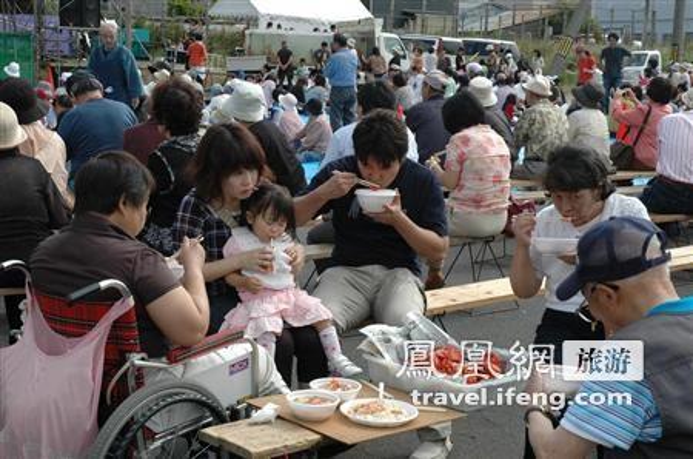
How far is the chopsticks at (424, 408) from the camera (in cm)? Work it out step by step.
Opposite edges: (359, 380), (440, 412)
Real size ~ 32.0 cm
Size in the image = sqrt((440 - 359)**2 + (412 - 380)**2) = 87 px
Focal length ~ 920 px
Distance from the camera = focal length * real size / size in the image = 920 * 32.0 / 87 = 338.4 cm
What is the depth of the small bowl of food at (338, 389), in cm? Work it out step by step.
Opposite edges: (314, 379), (356, 397)
Real size ~ 17.2 cm
Size in the image = sqrt((356 - 314)**2 + (397 - 379)**2) = 46 px
Distance from the camera = focal length * real size / size in the image = 920 * 17.2 / 46 = 344.0 cm
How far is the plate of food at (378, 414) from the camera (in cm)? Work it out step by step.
Opposite edges: (339, 409), (418, 415)
Real size ~ 27.5 cm
Size in the image = sqrt((418 - 339)**2 + (415 - 409)**2) = 79 px
Distance from the camera = focal length * real size / size in the image = 920 * 27.5 / 79 = 320.3 cm
